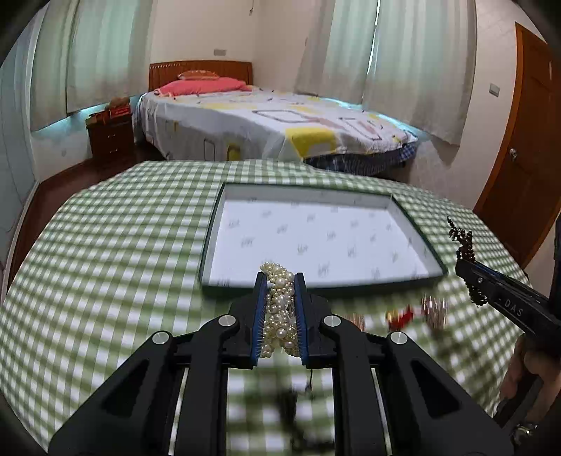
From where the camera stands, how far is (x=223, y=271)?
0.826ft

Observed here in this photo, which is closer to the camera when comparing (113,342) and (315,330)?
(315,330)

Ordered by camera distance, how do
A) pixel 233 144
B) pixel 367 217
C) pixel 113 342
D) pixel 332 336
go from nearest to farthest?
pixel 332 336 → pixel 113 342 → pixel 367 217 → pixel 233 144

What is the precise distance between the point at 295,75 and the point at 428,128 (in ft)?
4.993

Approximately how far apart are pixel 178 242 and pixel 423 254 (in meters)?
0.382

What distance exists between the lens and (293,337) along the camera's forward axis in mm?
98

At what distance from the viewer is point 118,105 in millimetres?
1312

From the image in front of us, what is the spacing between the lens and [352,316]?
0.222 metres

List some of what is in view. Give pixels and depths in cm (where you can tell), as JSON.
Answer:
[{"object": "white pearl bracelet", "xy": [279, 309]}, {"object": "bed", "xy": [281, 123], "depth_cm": 63.5}, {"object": "dark green tray", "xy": [351, 286], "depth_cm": 21.6}, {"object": "wooden door", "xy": [526, 158]}]

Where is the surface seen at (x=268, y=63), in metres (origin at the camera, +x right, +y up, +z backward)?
(-0.153, 2.037, -2.141)

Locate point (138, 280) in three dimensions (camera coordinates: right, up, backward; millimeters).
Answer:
(-175, -67, -219)

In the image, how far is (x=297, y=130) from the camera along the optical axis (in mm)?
586

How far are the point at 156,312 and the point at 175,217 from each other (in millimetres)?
172

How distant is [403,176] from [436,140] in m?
0.456

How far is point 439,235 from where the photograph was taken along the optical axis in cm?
37.6

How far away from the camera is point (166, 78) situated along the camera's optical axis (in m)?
1.654

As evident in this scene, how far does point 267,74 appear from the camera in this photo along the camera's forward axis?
2.235 meters

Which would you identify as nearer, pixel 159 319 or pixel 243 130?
pixel 159 319
